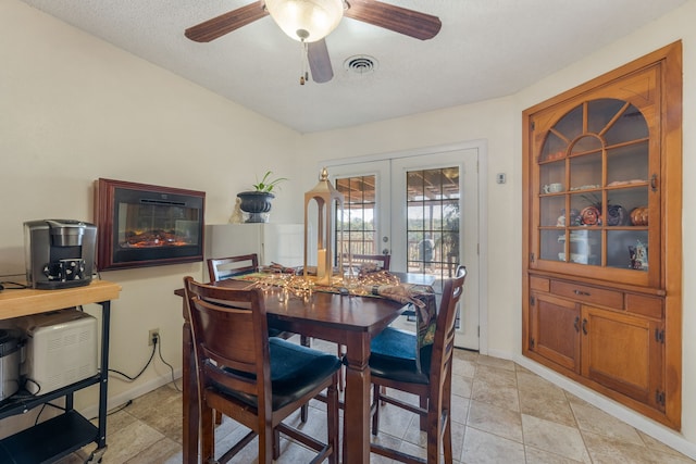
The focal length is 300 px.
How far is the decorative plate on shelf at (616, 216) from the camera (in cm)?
205.9
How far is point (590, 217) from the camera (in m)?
2.21
